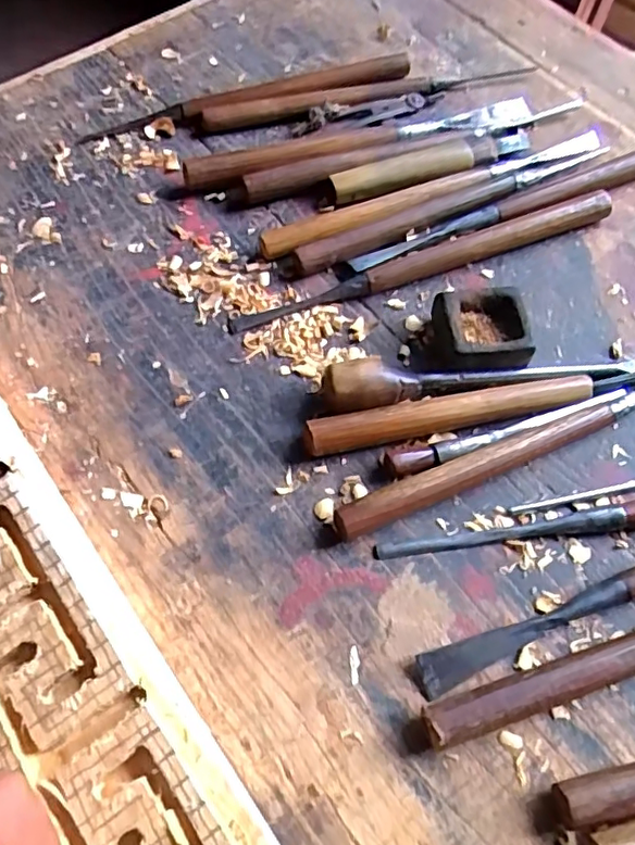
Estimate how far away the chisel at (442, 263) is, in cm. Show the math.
Edges: (228, 328), (610, 202)
True span ≈ 24.6 cm
Apparent span = sqrt((610 - 228)^2 + (328 - 202)^2) = 402 px
Focal length ≈ 630 px
Distance = focal length * true span / apparent span = 630 * 24.6 / 402 = 38.6 cm
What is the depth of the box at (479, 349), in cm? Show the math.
Edges: (431, 329), (530, 329)
True span ≈ 5.7 cm
Apparent span = 530 - 431 = 99 px
Distance = focal length * true span / apparent span = 630 * 5.7 / 99 = 36.3 cm
